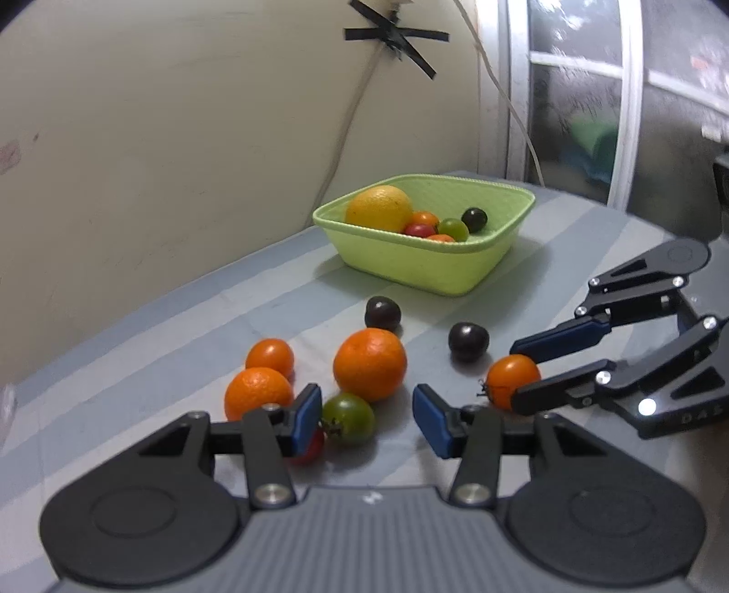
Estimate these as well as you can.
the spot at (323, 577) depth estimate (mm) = 36
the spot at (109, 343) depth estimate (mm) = 264
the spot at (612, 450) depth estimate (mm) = 63
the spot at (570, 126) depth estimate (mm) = 510
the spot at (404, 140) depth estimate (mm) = 491
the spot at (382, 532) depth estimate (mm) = 46
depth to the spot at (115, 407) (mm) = 194
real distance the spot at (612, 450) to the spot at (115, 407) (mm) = 286
